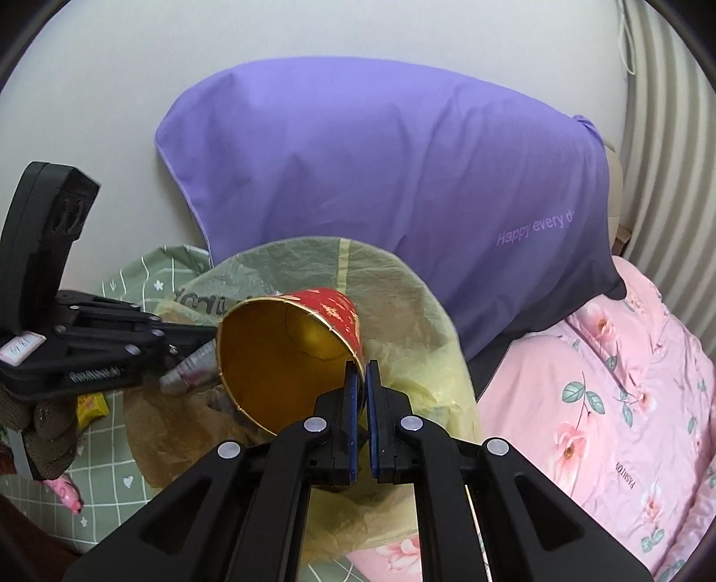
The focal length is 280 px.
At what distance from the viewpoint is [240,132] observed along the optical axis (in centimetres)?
23.7

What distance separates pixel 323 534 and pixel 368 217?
0.915ft

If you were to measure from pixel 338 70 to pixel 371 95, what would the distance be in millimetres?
62

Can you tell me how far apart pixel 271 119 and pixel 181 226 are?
223mm

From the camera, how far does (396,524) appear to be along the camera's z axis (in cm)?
9.0

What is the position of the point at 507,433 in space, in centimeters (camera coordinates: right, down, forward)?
(23.2, 20.4, 35.1)

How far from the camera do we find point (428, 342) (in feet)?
0.454

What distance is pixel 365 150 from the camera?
26.3 centimetres

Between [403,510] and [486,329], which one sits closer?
[403,510]

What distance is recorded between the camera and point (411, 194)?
291mm

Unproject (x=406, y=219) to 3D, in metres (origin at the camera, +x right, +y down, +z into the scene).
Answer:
(0.055, -0.092, 0.299)

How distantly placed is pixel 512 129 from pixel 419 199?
25.0 centimetres

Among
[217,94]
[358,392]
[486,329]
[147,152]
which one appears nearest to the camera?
[358,392]

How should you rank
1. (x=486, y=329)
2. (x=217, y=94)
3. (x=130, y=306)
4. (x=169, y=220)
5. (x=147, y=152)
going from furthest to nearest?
(x=486, y=329)
(x=169, y=220)
(x=147, y=152)
(x=217, y=94)
(x=130, y=306)

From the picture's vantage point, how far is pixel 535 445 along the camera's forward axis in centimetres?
33.3

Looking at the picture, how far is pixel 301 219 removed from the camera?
0.274 meters

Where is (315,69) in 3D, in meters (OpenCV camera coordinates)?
(-0.051, -0.283, 0.247)

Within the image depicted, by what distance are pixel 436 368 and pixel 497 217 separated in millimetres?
363

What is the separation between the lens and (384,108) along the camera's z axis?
25.7 centimetres

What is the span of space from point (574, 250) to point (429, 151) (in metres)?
0.510

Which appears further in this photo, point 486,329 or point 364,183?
point 486,329

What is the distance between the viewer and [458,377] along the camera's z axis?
118 mm

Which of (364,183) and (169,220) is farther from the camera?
(169,220)
